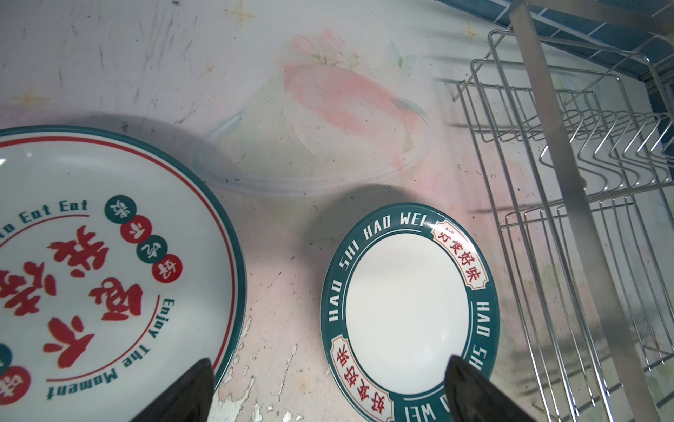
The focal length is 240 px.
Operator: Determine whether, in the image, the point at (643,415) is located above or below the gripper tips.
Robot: In the image, the point at (643,415) is below the gripper tips.
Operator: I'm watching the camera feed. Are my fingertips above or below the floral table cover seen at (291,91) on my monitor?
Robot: In the image, the fingertips are below the floral table cover seen at (291,91).
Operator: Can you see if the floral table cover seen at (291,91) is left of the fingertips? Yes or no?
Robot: yes
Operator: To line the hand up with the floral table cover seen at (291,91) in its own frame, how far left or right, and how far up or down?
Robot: Shift 3.5 cm left and 9.8 cm up.
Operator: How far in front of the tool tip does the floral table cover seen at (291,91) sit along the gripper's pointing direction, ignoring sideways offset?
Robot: Around 22.7 cm forward.
